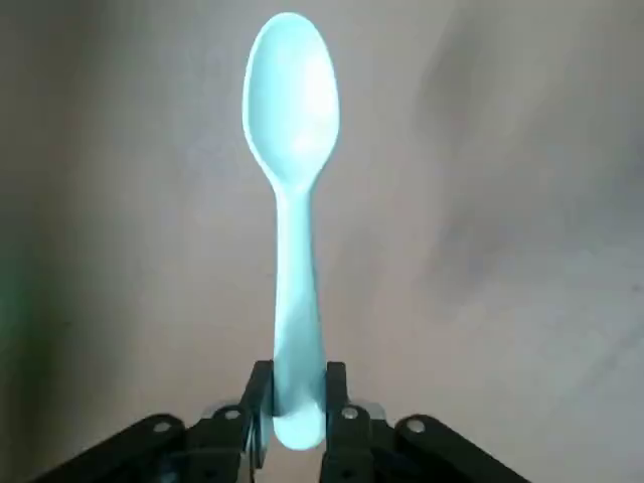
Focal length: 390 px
(1) Would you say the point at [356, 188] is behind the small pale spoon near [292, 201], depth-wise, from the camera's view?
Solution: Yes.
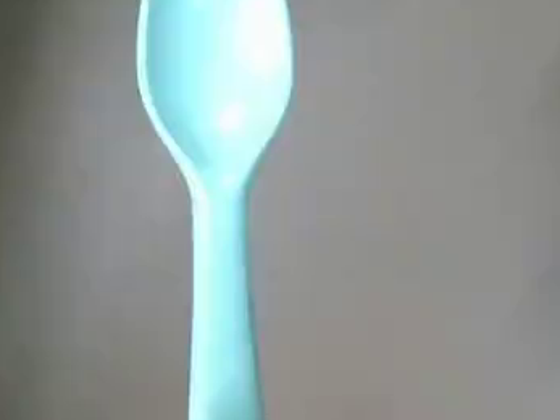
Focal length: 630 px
(2) Would you say the point at [457, 81] is behind the small spoon near [218, 121], depth-wise, from the camera's view?
Solution: Yes.
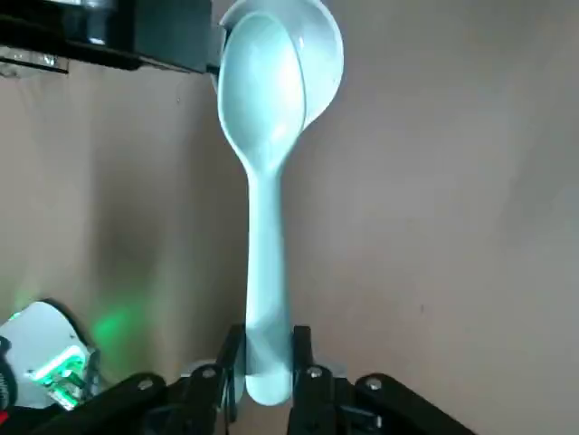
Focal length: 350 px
(3) Would you say the point at [405, 246] is behind the point at [287, 145], depth-wise, from the camera's view?
Solution: Yes.
